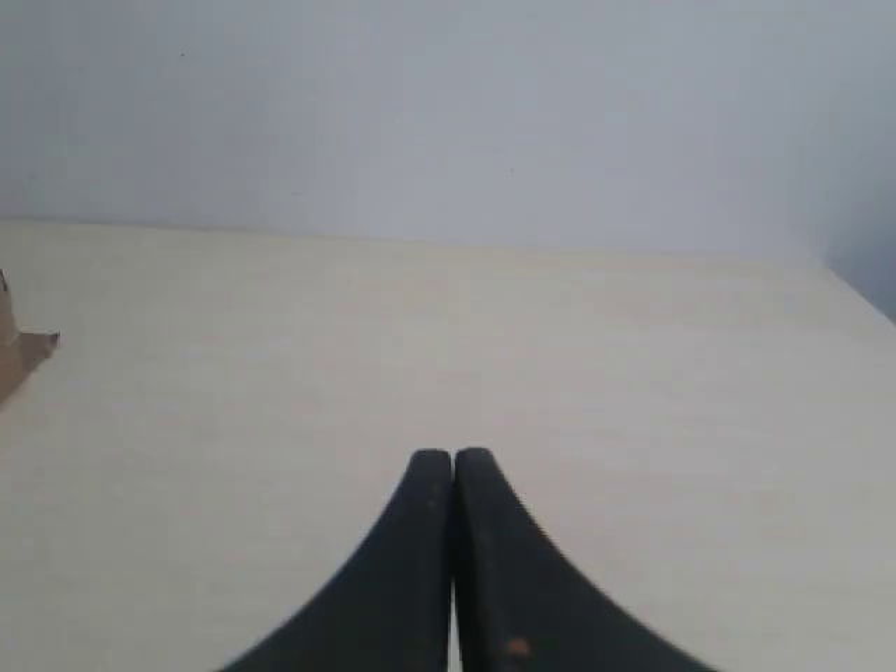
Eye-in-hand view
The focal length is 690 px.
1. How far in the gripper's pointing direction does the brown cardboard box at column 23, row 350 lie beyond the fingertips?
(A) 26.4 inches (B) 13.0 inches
(B) 13.0 inches
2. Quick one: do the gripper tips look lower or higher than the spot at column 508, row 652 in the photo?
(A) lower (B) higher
(B) higher
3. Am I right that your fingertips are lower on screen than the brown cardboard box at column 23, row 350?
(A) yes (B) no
(A) yes
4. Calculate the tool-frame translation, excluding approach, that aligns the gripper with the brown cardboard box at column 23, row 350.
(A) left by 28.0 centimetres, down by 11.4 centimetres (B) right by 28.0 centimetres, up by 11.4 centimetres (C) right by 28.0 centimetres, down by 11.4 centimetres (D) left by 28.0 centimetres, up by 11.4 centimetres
(A) left by 28.0 centimetres, down by 11.4 centimetres
